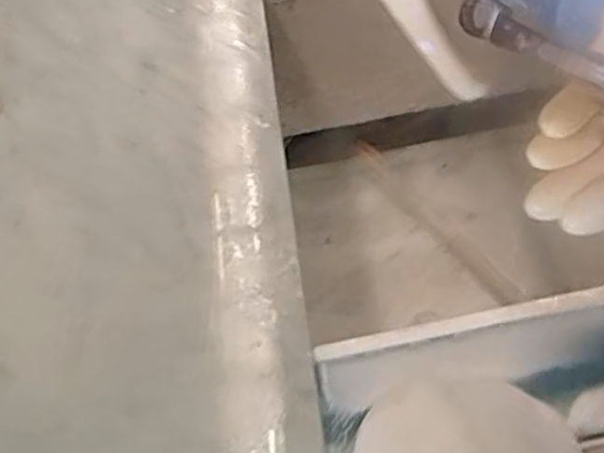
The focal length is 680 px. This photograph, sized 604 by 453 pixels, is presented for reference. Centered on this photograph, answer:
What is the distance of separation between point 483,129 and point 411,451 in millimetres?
966

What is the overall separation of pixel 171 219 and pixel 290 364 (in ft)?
0.704

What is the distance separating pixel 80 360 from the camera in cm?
72.5

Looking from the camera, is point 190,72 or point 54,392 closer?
point 54,392

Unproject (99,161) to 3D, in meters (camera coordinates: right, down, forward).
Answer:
(-0.237, -0.081, 0.830)

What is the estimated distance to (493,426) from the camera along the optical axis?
54.4 cm

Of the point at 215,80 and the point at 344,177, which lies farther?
the point at 344,177

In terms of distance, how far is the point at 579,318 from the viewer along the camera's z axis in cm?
67.7

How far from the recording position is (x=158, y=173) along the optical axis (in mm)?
817

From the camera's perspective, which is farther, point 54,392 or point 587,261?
point 587,261

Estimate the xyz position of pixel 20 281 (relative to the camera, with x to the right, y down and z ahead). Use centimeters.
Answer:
(-29.7, 5.3, 77.5)

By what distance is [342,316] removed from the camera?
122.0 centimetres

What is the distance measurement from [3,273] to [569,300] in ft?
1.971

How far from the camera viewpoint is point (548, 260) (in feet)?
3.906

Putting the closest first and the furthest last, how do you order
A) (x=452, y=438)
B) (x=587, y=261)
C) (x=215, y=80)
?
(x=452, y=438), (x=215, y=80), (x=587, y=261)

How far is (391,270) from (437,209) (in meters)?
0.156

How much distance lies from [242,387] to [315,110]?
0.586m

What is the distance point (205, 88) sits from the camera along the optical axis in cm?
86.5

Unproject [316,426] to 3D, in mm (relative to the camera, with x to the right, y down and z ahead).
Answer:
(17, 181, 670)

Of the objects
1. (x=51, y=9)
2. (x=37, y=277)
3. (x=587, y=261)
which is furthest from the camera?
(x=587, y=261)

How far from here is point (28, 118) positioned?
87.8 centimetres

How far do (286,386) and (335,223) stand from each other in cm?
65.7

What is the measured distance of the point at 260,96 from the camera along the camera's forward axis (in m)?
0.844
